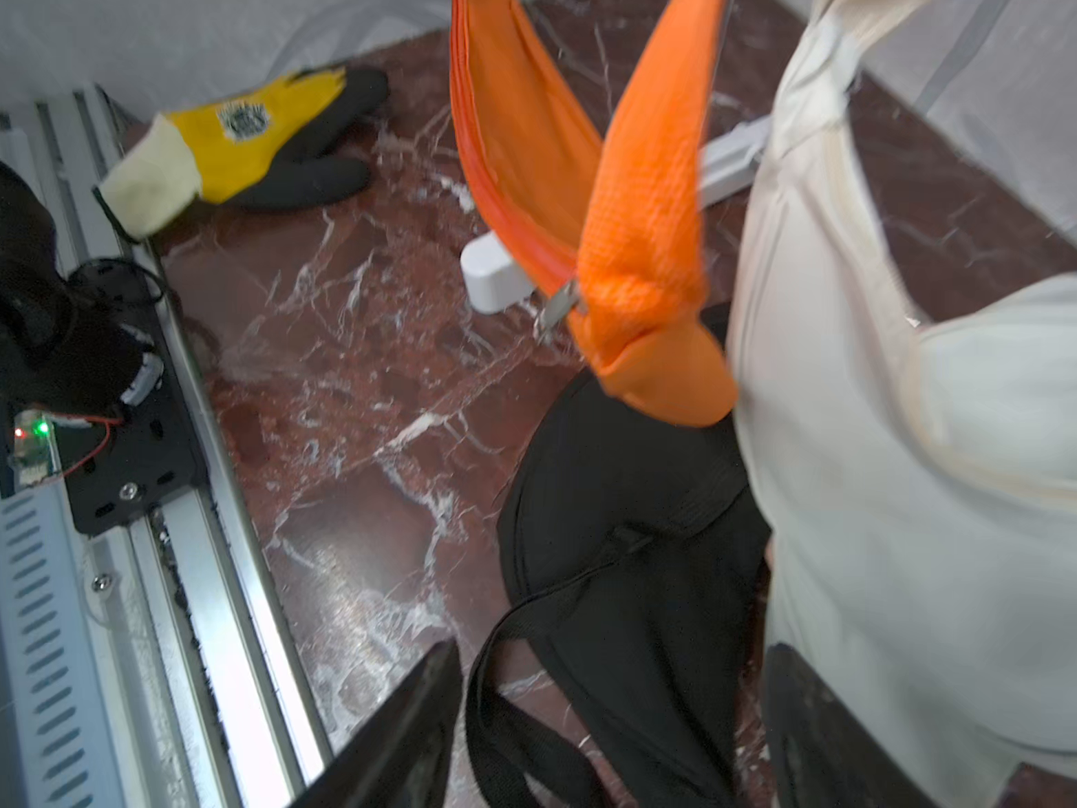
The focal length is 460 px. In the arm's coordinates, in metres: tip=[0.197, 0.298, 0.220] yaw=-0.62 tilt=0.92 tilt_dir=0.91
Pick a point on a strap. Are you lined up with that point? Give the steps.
Strap: at (515, 749)
Where the gripper would land, going straight down: (593, 650)
Error right in the picture ≈ -0.042 m
Error up in the picture ≈ -0.046 m
Picture right, in the arm's axes = (cos(yaw), sin(yaw)) = (cos(-0.62), sin(-0.62)) = (0.814, -0.581)
Picture up, in the arm's axes = (-sin(yaw), cos(yaw)) = (0.581, 0.814)
Move = error right × picture right + error up × picture up = -0.042 × (0.814, -0.581) + (-0.046) × (0.581, 0.814) = (-0.061, -0.013) m
Goal = tip + move = (0.197, 0.298) + (-0.061, -0.013) = (0.136, 0.285) m
Distance to move = √((-0.061)² + (-0.013)²) = 0.062 m
Lined up (within 0.02 m)? 0.062 ≥ 0.02, so no
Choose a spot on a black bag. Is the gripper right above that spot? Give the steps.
Black bag: at (634, 534)
Where the gripper would land, going straight down: (593, 650)
Error right in the picture ≈ 0.024 m
Error up in the picture ≈ 0.060 m
Picture right, in the arm's axes = (cos(yaw), sin(yaw)) = (cos(-0.62), sin(-0.62)) = (0.814, -0.581)
Picture up, in the arm's axes = (-sin(yaw), cos(yaw)) = (0.581, 0.814)
Move = error right × picture right + error up × picture up = 0.024 × (0.814, -0.581) + 0.060 × (0.581, 0.814) = (0.054, 0.035) m
Goal = tip + move = (0.197, 0.298) + (0.054, 0.035) = (0.251, 0.333) m
Distance to move = √(0.054² + 0.035²) = 0.064 m
Lined up (within 0.02 m)? 0.064 ≥ 0.02, so no
